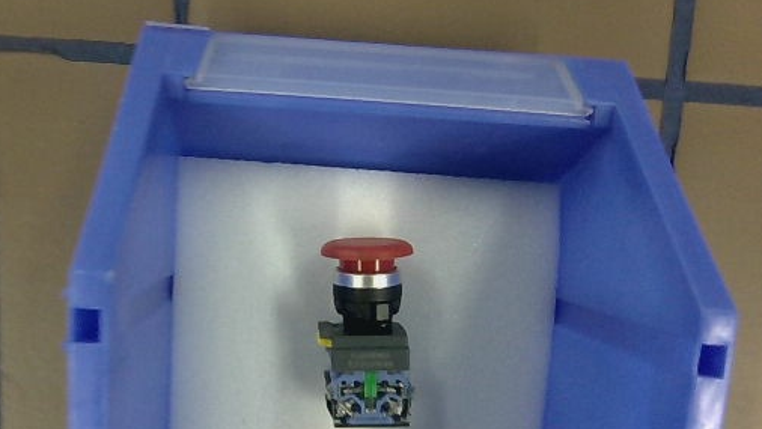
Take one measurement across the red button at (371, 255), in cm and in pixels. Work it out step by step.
Actual size ≈ 3.5 cm
Opposite edges: (323, 255), (408, 255)
Size in the image = 408 − 323 = 85 px
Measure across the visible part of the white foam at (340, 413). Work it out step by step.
Actual size ≈ 16.9 cm
Opposite edges: (174, 406), (540, 422)
Size in the image = √((540 − 174)² + (422 − 406)²) = 366 px
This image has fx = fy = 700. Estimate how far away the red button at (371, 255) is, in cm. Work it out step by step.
Distance from the camera = focal length × actual size / size in the image = 700 × 3.5 / 85 = 28.8 cm
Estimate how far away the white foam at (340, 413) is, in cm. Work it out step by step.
Distance from the camera = focal length × actual size / size in the image = 700 × 16.9 / 366 = 32.3 cm
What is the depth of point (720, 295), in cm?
21.7
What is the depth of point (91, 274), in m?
0.206
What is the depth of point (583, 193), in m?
0.295
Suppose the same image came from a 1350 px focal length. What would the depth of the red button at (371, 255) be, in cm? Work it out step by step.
Distance from the camera = focal length × actual size / size in the image = 1350 × 3.5 / 85 = 55.6 cm
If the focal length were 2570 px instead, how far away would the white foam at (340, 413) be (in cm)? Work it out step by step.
Distance from the camera = focal length × actual size / size in the image = 2570 × 16.9 / 366 = 118.7 cm
